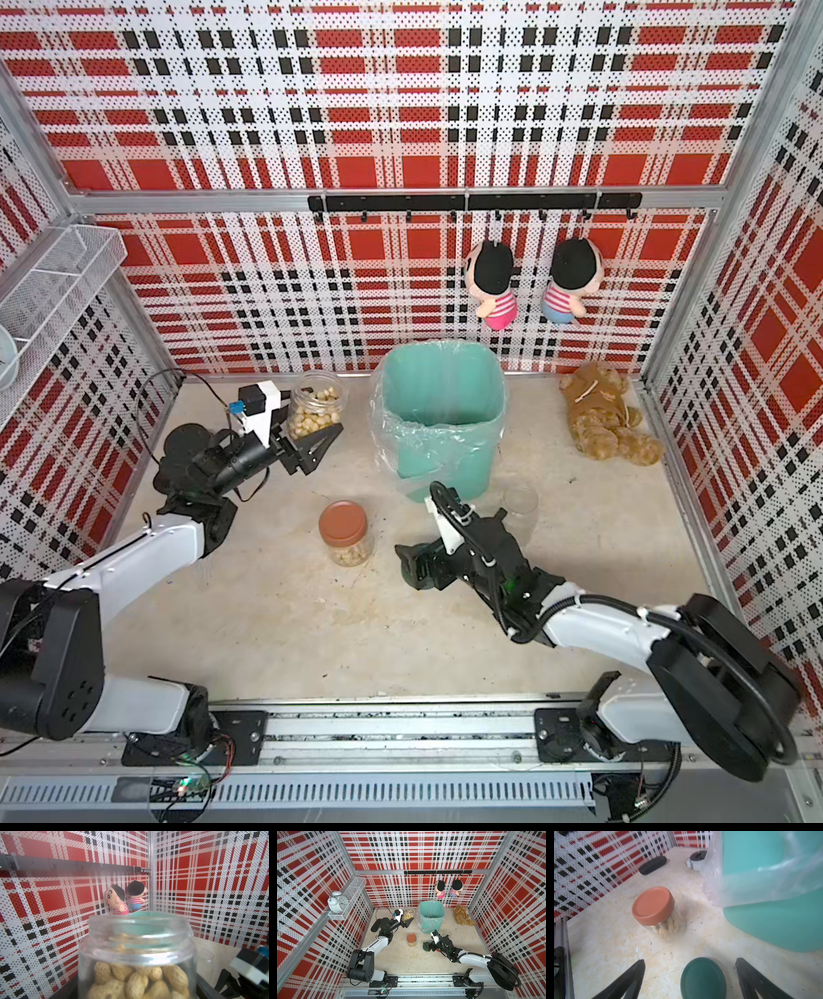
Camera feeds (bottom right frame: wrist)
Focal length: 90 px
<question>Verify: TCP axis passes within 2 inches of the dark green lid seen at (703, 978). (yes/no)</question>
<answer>no</answer>
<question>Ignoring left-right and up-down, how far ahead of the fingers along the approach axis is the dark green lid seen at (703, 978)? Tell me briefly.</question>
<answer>Looks like 1.7 inches.</answer>
